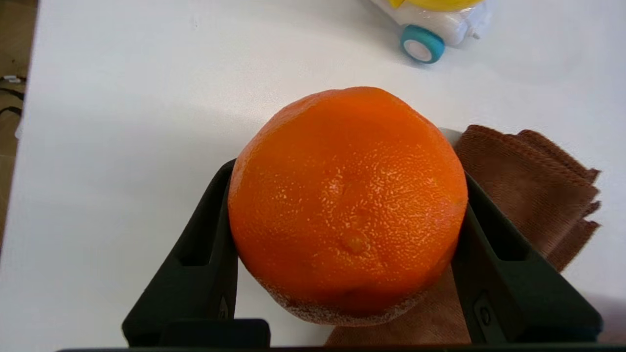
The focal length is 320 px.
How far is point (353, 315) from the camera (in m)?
0.081
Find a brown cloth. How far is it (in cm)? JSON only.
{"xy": [528, 186], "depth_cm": 15.2}
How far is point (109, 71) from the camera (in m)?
0.173
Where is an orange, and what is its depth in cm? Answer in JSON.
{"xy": [347, 205], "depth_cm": 7.3}
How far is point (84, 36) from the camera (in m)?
0.171
